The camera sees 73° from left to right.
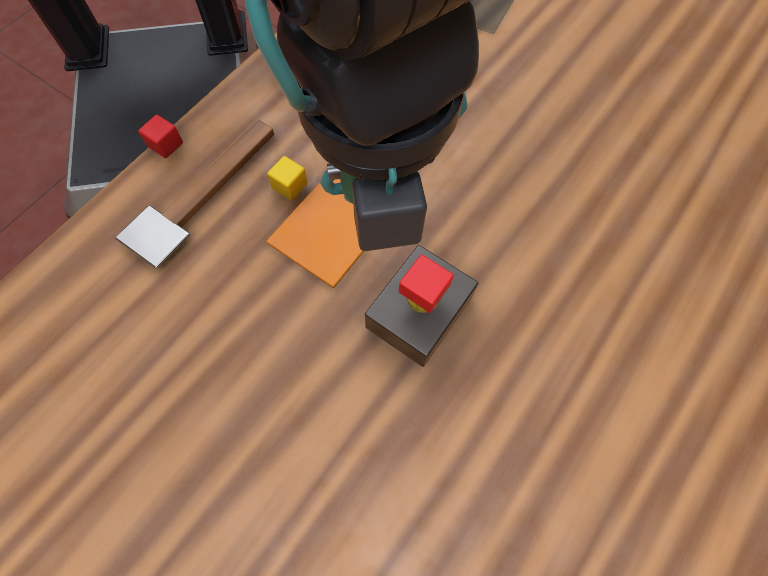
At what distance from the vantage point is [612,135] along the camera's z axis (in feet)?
2.004

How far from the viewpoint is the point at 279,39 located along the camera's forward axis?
0.190 metres

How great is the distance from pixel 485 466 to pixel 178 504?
0.270m

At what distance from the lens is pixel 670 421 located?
18.96 inches

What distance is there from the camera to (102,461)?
0.460 m

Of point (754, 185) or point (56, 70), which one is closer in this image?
point (754, 185)

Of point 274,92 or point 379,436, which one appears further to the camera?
point 274,92

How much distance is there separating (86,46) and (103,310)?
1047 millimetres

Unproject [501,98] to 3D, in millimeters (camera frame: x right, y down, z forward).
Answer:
(143, -230, 630)

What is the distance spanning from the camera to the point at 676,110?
627 mm

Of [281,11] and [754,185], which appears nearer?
[281,11]

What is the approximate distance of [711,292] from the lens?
0.534 meters

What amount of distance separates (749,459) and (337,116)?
1.635 feet

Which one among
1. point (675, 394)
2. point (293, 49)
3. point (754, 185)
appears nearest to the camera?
point (293, 49)

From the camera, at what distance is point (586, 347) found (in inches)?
20.01

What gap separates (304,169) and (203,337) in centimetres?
20.2

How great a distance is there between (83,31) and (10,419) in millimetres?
1106

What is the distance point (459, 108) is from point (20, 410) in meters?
0.488

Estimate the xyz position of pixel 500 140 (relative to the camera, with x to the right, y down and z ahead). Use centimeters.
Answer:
(13.6, -17.2, 60.5)

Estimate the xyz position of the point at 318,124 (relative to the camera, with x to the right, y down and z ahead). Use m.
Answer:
(-0.026, -0.064, 0.202)

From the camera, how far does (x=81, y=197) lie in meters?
1.168

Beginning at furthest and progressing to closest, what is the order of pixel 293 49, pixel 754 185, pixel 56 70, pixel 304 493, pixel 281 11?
pixel 56 70, pixel 754 185, pixel 304 493, pixel 293 49, pixel 281 11

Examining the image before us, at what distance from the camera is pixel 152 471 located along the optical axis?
457mm
